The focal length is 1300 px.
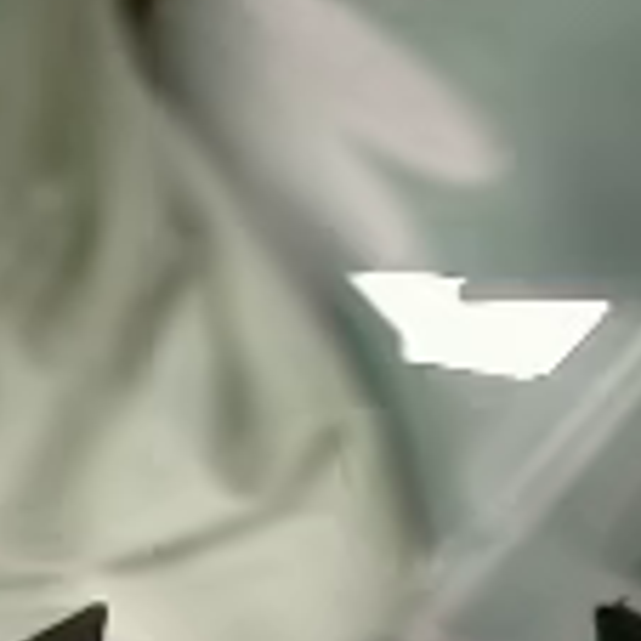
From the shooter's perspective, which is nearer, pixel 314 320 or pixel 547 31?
pixel 547 31

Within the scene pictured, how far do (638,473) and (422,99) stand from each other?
5.1cm

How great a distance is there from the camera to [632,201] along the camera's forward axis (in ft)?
0.45

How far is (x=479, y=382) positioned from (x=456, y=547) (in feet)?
0.10

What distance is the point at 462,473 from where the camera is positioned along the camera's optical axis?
0.572 feet

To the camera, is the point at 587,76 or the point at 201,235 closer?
the point at 587,76

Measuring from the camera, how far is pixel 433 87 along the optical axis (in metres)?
0.14

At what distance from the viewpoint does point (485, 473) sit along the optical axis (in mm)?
172

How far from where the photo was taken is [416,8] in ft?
0.46

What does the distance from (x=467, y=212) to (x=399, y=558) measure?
63 millimetres

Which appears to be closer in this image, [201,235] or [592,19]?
[592,19]

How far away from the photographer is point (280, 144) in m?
0.16

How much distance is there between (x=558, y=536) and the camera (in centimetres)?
16.9

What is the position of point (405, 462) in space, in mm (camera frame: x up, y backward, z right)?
(-20, -181, 12)

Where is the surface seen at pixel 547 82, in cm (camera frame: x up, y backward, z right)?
(2.5, -13.5, 2.3)

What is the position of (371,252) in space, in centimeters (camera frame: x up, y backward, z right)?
(0.9, -16.4, 0.6)

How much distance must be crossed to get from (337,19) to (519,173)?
0.03m

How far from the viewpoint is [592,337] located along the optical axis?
0.15 meters

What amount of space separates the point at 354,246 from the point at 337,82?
2.2 centimetres

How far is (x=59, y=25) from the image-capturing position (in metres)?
0.17
